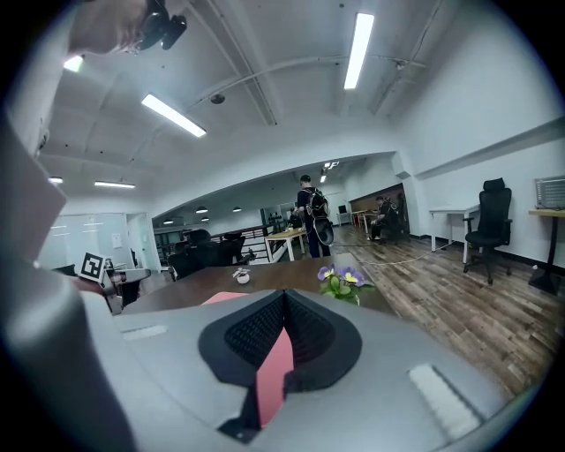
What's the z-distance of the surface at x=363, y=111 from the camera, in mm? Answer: 2312 mm
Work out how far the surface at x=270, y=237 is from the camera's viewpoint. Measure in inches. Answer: 105.8 in
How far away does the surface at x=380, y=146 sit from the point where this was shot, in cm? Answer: 235.0 cm
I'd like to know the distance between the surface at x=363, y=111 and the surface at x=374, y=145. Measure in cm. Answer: 92.0 cm
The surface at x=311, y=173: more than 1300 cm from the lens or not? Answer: No
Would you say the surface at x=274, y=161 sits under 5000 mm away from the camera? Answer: Yes
